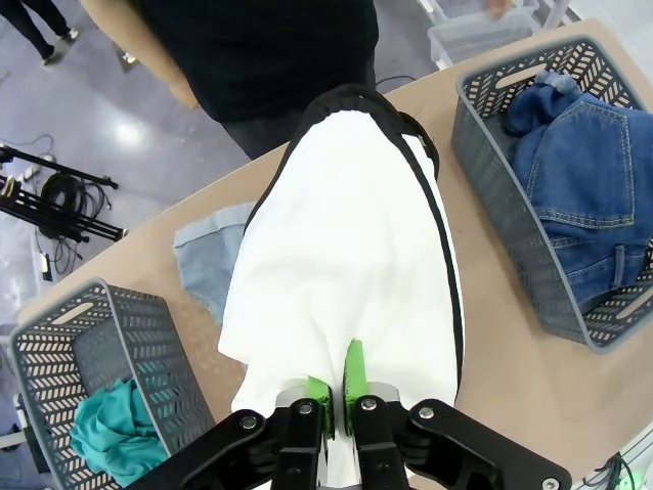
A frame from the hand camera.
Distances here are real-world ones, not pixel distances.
* **range point (x=218, y=263) to point (x=134, y=323):** 12.4 centimeters
* **front-most of point (x=144, y=122), point (x=336, y=291):** point (x=336, y=291)
* **nearest pick (point (x=134, y=323), point (x=179, y=192)):** point (x=134, y=323)
* **depth to point (x=218, y=263):** 43.1 centimeters
* **depth of point (x=623, y=364):** 35.7 centimeters
* **distance camera to point (x=493, y=86):** 35.9 centimeters
* **point (x=336, y=291) / point (x=144, y=122) distance:** 179.6 centimeters
